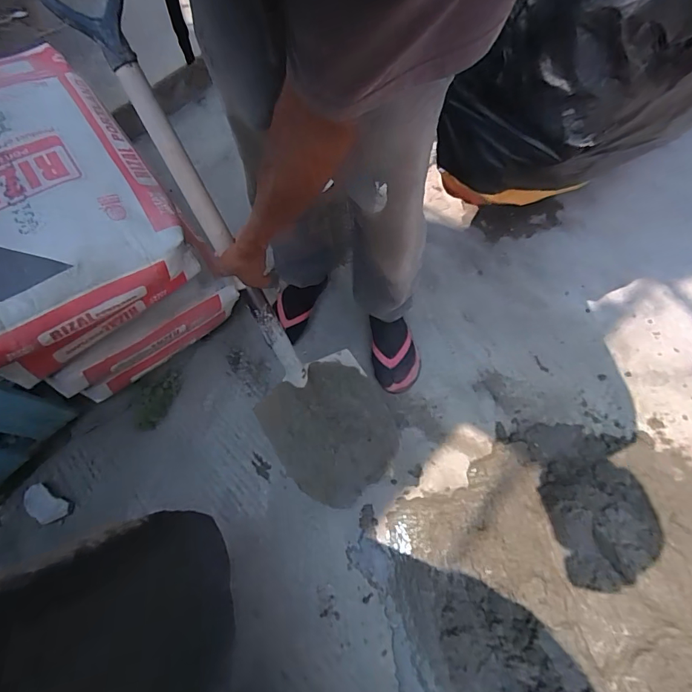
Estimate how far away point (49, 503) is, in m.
0.965
